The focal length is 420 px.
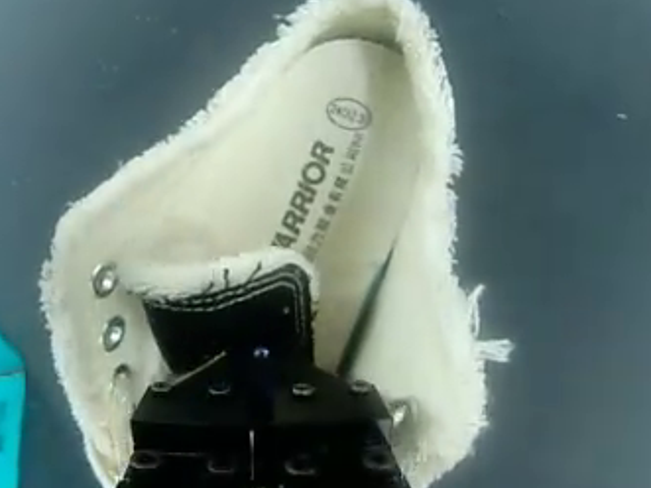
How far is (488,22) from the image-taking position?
162 mm

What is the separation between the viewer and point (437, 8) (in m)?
0.166

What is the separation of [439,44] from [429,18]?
0.045ft

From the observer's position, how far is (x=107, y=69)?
193 mm

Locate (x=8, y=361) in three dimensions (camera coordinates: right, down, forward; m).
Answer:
(-0.188, 0.079, 0.193)

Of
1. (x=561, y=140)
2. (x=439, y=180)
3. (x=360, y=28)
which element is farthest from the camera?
(x=561, y=140)

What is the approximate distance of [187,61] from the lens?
0.607 ft

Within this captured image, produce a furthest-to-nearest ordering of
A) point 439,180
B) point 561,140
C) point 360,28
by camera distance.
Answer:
point 561,140
point 360,28
point 439,180

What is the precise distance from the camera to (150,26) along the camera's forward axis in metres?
0.189

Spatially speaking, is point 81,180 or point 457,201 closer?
point 457,201

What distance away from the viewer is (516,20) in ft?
0.526

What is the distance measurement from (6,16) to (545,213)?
37.5 centimetres

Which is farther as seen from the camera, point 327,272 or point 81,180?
point 81,180

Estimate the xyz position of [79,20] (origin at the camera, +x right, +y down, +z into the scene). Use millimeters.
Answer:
(-150, -138, 198)

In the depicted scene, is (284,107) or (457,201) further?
(457,201)

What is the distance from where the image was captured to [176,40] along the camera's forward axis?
18.6 cm

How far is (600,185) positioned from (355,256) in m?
0.119

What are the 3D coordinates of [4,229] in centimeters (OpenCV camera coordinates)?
(-20.2, -0.4, 20.7)

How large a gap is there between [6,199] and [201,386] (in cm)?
21.7

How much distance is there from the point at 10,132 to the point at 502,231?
289 millimetres

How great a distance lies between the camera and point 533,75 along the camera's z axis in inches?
6.30

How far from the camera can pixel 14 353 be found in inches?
7.97

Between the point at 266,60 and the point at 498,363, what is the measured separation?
152 millimetres
